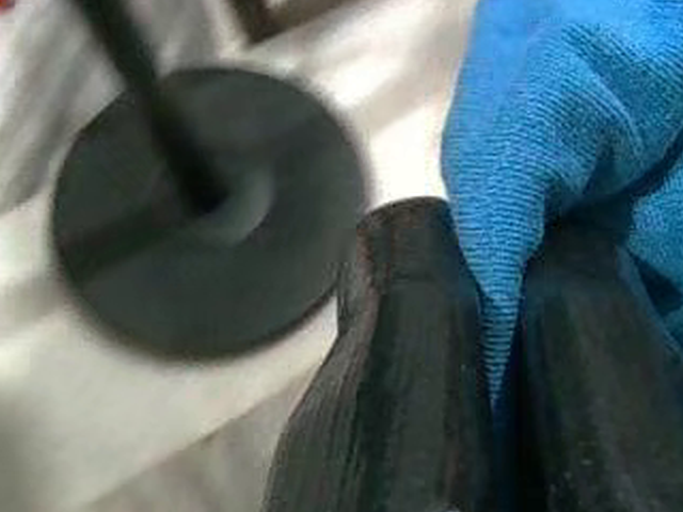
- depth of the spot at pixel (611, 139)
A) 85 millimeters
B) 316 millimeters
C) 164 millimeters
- A
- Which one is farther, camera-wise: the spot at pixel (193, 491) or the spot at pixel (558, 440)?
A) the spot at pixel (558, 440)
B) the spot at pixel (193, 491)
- B
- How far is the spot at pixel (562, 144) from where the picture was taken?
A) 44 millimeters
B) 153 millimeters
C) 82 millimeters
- C
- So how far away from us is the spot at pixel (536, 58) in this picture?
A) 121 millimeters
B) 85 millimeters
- B
